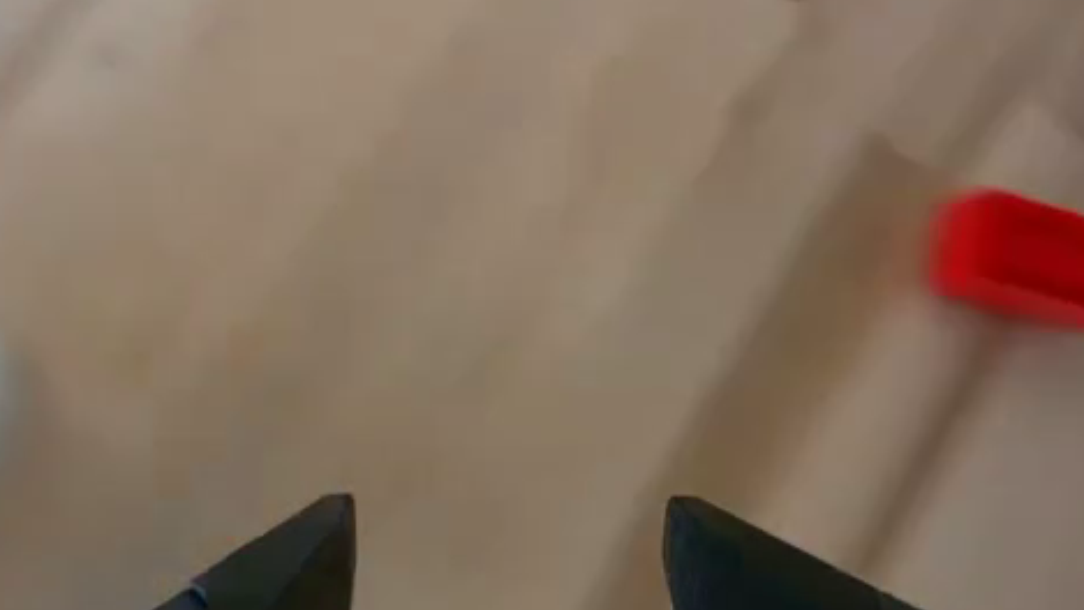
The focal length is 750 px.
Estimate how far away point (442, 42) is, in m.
0.238
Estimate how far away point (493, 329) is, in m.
0.237
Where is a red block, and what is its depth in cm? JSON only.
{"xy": [1045, 266], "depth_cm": 24.3}
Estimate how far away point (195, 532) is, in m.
0.223
